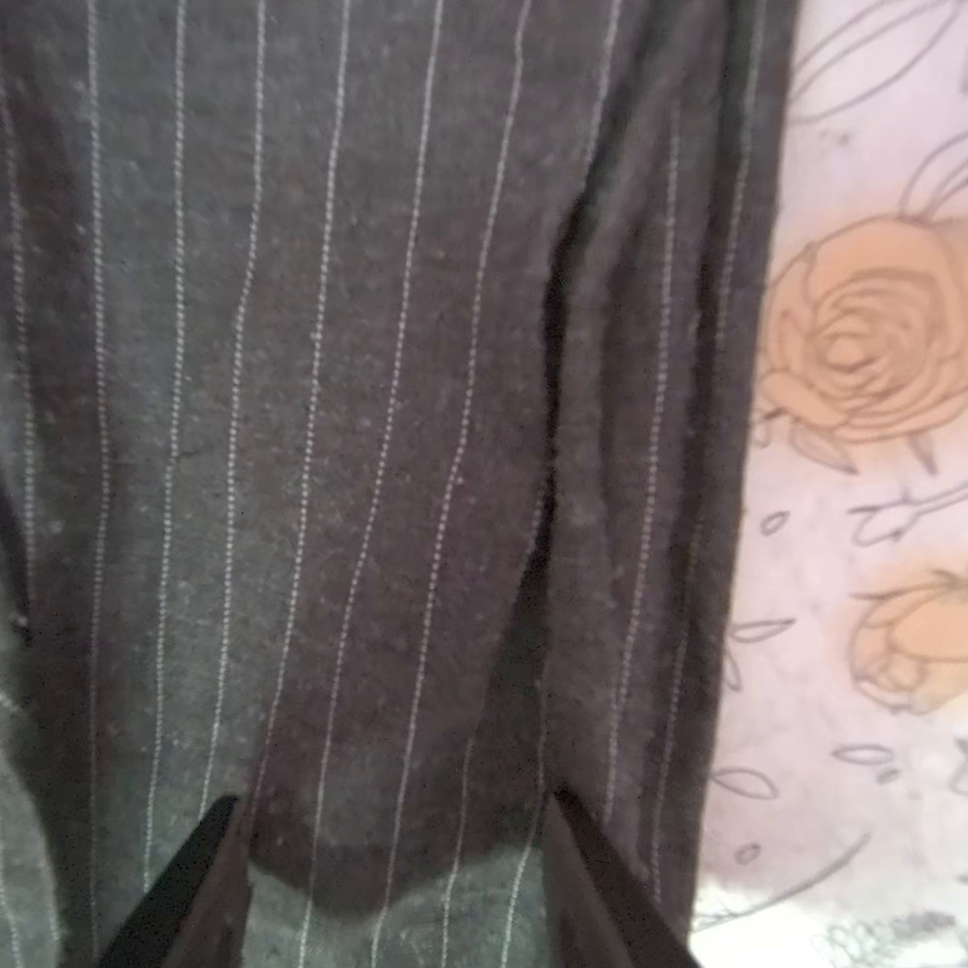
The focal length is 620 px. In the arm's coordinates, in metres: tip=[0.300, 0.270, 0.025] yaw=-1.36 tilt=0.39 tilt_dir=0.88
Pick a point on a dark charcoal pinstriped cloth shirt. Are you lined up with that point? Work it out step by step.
Dark charcoal pinstriped cloth shirt: at (138, 330)
Spot straight below the gripper: (398, 809)
Error right in the image ~ -0.037 m
Error up in the image ~ 0.070 m
Image right, in the arm's axes = (cos(yaw), sin(yaw)) = (cos(-1.36), sin(-1.36)) = (0.209, -0.978)
Image up, in the arm's axes = (-sin(yaw), cos(yaw)) = (0.978, 0.209)
Move = error right * image right + error up * image up = -0.037 * (0.209, -0.978) + 0.070 * (0.978, 0.209) = (0.061, 0.051) m
Goal = tip + move = (0.300, 0.270) + (0.061, 0.051) = (0.361, 0.321) m
Length of the move = sqrt(0.061**2 + 0.051**2) = 0.080 m
Lined up (within 0.02 m)? 0.080 >= 0.02, so no
